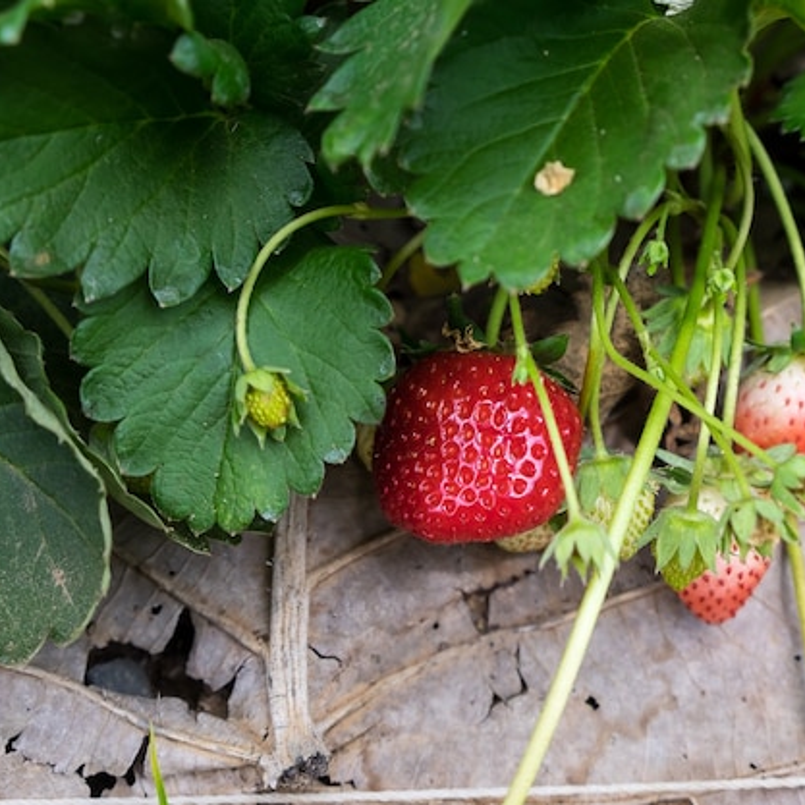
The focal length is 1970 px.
The strawberry leaf at (205, 367) and the ripe red strawberry at (470, 450) sit about 1.8 inches from each other.
Measured point to point, the small green strawberry at (607, 495) and the strawberry stem at (545, 408) are 0.9 inches apart.
The distance of the point at (165, 497) from the point at (85, 89) is about 2.6 inches.
